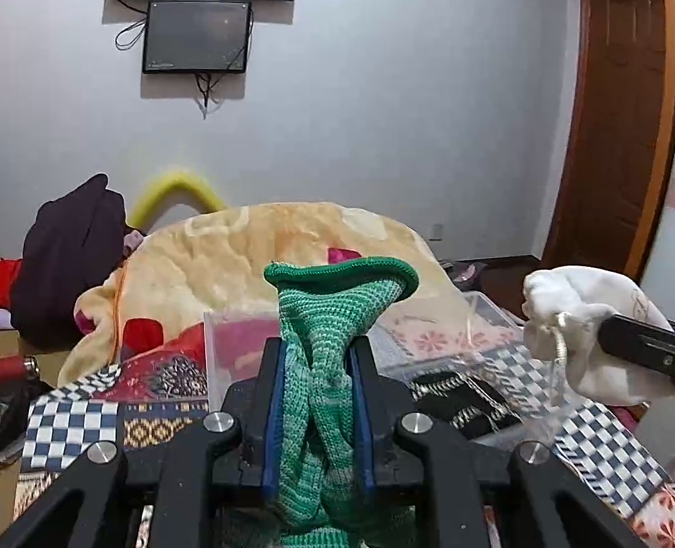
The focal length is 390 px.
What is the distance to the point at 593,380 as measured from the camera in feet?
0.463

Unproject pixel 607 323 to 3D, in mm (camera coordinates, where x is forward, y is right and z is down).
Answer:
(142, 122, 24)

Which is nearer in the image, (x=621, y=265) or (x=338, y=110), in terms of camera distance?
(x=338, y=110)

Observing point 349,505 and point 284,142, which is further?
point 284,142

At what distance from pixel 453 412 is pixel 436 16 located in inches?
70.34

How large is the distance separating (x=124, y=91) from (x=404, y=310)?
4.607 feet

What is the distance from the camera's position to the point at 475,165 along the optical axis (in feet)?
6.168

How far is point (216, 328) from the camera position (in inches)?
10.98

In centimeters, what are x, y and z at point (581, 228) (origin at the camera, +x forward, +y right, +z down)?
(194.3, 144.3, -24.5)

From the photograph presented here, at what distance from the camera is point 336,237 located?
857mm

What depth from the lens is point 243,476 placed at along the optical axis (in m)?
0.070

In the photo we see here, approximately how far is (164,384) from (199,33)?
1.281m

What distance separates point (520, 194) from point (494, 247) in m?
0.362

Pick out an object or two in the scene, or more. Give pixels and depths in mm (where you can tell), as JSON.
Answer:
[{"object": "clear plastic bin", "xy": [444, 341]}, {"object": "green knitted cloth", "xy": [329, 322], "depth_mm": 112}, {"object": "yellow blanket", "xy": [269, 248], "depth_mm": 799}, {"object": "patterned checkered cover", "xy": [80, 423], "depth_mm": 244}, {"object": "wooden door", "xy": [620, 122], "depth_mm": 1564}]

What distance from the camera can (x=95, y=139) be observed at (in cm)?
121.8

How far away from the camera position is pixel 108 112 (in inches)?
46.97

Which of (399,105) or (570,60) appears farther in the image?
(570,60)

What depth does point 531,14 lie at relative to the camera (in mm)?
1586
